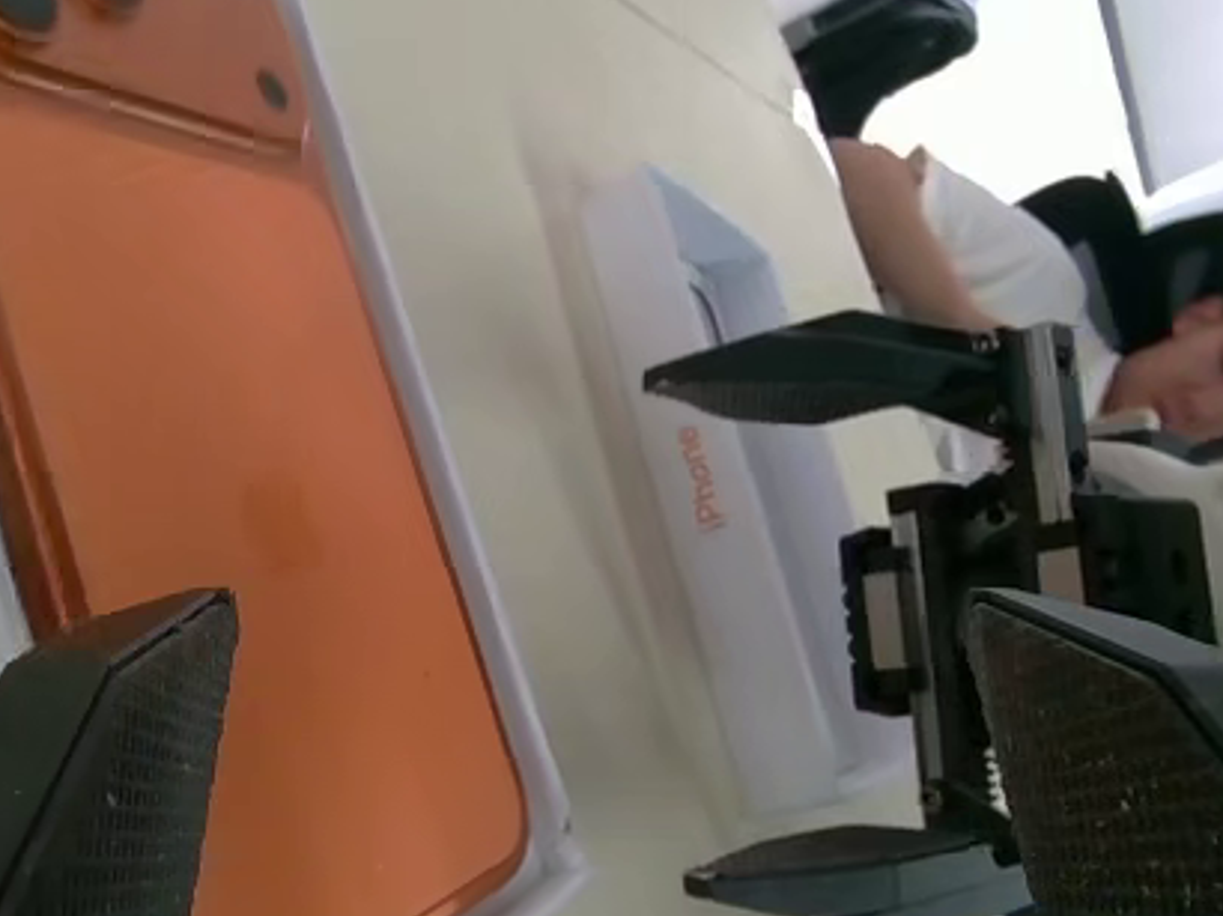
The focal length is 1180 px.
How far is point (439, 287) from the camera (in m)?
0.250
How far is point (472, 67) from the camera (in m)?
0.299
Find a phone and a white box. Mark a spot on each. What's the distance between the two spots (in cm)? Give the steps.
Phone: at (85, 55), depth ~ 14.4 cm
White box: at (753, 502), depth ~ 31.5 cm
Offset in the image plane ~ 13.1 cm
Depth offset = 31.5 - 14.4 = 17.1 cm
Distance = sqrt(offset in the image plane**2 + depth offset**2) = sqrt(13.1**2 + 17.1**2) = 21.5 cm
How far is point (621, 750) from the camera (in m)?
0.253
